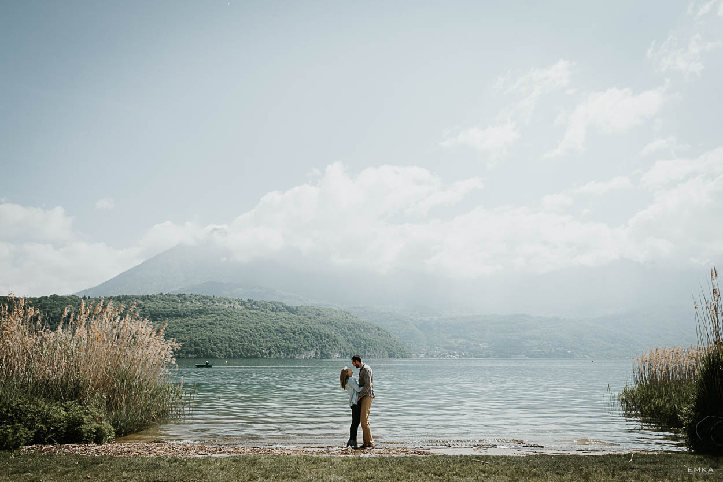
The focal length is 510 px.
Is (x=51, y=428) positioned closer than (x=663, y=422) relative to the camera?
Yes

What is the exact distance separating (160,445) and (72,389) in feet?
13.5

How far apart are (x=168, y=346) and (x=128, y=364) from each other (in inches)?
80.5

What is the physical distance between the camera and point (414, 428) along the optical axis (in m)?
19.3

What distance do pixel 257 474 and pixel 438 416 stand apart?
16231 millimetres

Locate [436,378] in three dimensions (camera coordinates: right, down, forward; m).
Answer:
(10.39, 18.91, 69.94)

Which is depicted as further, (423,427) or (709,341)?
(423,427)

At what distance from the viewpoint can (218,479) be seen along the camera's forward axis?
877 cm

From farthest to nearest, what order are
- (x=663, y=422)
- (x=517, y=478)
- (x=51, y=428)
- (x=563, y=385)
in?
1. (x=563, y=385)
2. (x=663, y=422)
3. (x=51, y=428)
4. (x=517, y=478)

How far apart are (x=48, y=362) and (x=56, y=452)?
162 inches

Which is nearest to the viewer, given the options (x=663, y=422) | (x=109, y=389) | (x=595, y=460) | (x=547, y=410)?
(x=595, y=460)

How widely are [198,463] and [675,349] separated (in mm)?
19754

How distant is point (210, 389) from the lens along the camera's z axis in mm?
41188

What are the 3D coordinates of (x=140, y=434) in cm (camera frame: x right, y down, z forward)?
(-681, 599, 1569)

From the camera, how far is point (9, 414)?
12125 millimetres

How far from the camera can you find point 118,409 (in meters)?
15.8

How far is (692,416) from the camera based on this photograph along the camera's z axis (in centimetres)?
1235

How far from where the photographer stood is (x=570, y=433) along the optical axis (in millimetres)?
18281

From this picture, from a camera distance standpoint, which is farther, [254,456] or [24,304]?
[24,304]

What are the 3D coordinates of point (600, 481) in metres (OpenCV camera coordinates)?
(4.12, 4.15, 8.78)

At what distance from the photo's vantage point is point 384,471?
944 cm

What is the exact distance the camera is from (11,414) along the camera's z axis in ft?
39.9

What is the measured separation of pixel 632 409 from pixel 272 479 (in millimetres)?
21826
